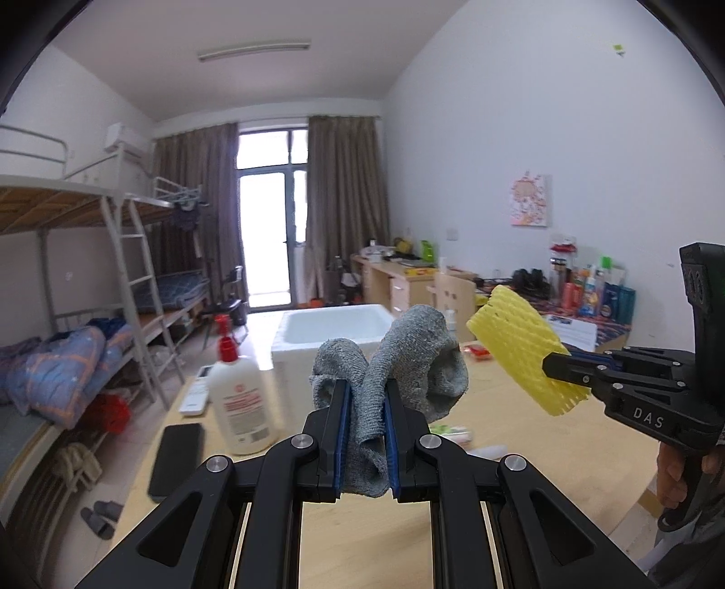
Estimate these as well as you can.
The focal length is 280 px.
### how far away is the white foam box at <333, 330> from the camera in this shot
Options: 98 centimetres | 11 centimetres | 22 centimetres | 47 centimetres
47 centimetres

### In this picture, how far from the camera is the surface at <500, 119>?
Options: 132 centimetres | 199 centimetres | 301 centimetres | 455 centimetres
132 centimetres

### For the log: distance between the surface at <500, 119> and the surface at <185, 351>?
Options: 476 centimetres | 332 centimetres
332 centimetres

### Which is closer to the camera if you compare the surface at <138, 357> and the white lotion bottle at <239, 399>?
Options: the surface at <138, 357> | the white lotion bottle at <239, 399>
the white lotion bottle at <239, 399>

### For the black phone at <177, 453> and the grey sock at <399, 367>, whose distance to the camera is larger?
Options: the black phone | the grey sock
the black phone

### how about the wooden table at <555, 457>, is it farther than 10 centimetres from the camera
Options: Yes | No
Yes

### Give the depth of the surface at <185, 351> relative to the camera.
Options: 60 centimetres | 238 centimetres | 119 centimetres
238 centimetres

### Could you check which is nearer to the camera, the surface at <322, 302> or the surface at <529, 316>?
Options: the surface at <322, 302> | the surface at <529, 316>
the surface at <529, 316>

